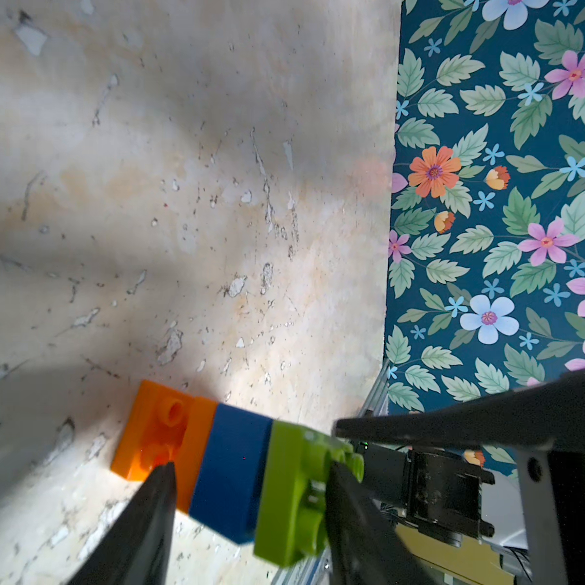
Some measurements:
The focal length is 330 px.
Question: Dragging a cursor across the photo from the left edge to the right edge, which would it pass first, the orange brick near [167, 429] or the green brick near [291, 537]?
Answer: The orange brick

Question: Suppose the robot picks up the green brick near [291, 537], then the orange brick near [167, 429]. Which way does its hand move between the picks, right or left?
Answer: Left

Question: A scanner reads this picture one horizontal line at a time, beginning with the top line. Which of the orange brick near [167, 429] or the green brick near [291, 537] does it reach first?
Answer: The orange brick

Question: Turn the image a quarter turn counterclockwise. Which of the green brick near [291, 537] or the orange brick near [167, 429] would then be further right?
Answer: The green brick

